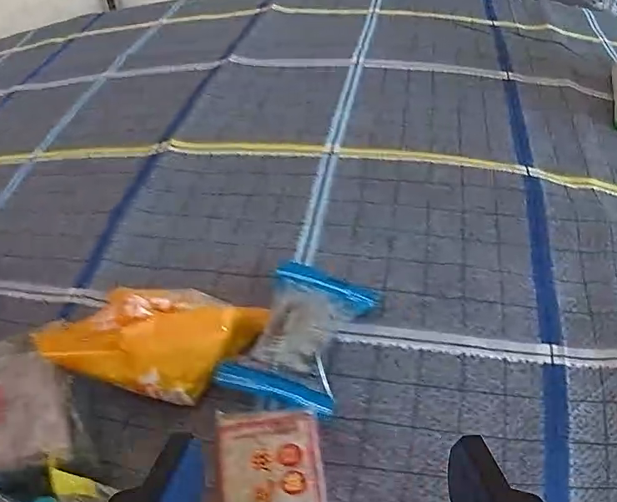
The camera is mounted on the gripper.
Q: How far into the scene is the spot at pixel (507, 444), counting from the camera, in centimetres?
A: About 15.6 cm.
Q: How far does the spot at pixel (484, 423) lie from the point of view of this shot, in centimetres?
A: About 16.2 cm.
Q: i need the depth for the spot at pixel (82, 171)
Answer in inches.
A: About 11.5 in.
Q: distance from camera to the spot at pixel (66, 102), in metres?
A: About 0.364 m.
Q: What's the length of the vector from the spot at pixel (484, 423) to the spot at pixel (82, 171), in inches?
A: About 10.3 in.
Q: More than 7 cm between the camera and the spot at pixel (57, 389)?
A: Yes.
